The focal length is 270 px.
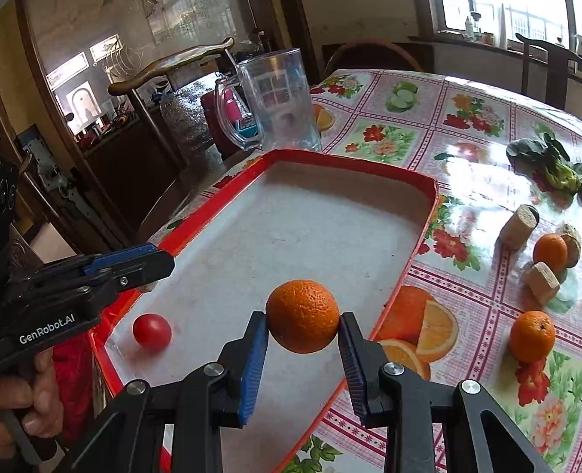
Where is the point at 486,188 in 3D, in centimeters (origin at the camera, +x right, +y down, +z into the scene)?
(21.1, -5.5, 22.7)

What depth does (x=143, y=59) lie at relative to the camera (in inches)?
102.24

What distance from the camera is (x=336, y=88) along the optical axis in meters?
0.406

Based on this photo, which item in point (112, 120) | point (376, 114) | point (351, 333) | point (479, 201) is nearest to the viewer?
point (351, 333)

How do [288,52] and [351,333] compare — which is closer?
[351,333]

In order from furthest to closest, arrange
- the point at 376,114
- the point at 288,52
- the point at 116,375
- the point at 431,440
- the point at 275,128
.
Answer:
1. the point at 376,114
2. the point at 275,128
3. the point at 288,52
4. the point at 116,375
5. the point at 431,440

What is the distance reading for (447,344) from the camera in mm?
140

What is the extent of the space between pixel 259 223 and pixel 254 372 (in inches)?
7.75

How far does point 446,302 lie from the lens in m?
0.161

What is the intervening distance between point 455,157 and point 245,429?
35.2 centimetres

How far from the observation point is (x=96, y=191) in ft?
3.032

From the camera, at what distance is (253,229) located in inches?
10.39

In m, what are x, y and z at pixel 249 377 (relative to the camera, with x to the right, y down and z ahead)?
(-0.014, 0.046, 0.077)

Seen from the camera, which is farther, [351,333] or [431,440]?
[351,333]

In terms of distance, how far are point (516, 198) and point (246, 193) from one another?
309 millimetres

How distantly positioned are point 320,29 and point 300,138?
5.657 feet

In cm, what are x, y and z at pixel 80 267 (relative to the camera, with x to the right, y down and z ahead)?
(-15.3, 1.9, 14.6)

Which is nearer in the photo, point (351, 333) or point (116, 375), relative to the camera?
point (351, 333)

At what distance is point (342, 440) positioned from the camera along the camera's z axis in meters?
0.117

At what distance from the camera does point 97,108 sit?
0.931m

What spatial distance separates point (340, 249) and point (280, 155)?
159 millimetres

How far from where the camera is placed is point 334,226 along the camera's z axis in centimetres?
23.9

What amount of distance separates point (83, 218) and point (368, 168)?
119.7 cm
